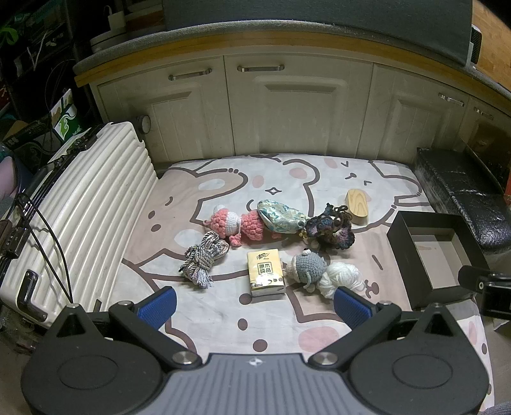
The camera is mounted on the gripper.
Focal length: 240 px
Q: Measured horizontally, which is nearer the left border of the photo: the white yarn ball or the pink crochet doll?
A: the pink crochet doll
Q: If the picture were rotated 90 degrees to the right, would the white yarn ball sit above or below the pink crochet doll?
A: below
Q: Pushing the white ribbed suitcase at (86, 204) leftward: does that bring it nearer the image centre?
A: no
